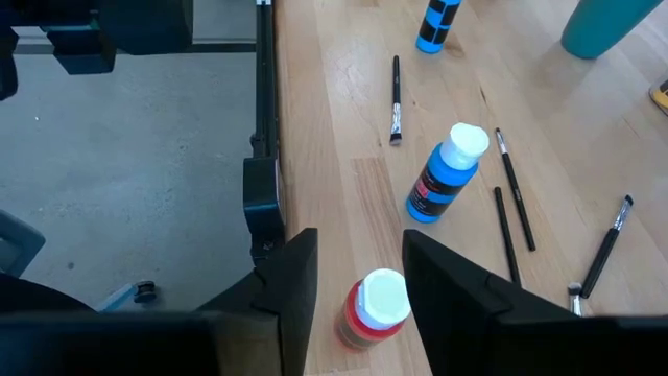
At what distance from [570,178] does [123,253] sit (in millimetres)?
1226

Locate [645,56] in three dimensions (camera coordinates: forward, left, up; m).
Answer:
(0.467, -0.433, 0.178)

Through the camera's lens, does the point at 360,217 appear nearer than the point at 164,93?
Yes

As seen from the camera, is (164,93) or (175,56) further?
(175,56)

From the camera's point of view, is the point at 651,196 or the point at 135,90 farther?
the point at 135,90

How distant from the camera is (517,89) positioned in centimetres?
40.9

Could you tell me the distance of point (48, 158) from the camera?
127.0 centimetres

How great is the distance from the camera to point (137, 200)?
3.978 feet

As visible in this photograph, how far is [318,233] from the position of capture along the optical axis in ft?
0.947

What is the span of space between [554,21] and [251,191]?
0.524m

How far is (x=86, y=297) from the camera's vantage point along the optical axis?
1032 millimetres

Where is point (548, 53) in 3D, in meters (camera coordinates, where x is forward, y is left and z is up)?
(0.453, -0.290, 0.178)

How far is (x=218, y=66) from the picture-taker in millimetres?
1604

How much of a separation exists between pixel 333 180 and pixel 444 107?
163 millimetres

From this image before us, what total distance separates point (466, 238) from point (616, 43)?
14.38 inches

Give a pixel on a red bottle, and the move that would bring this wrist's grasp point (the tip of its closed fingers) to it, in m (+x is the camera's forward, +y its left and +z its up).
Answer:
(374, 307), offset (0.052, -0.009, -0.039)

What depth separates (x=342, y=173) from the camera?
323 millimetres

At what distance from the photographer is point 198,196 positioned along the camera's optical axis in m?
1.240
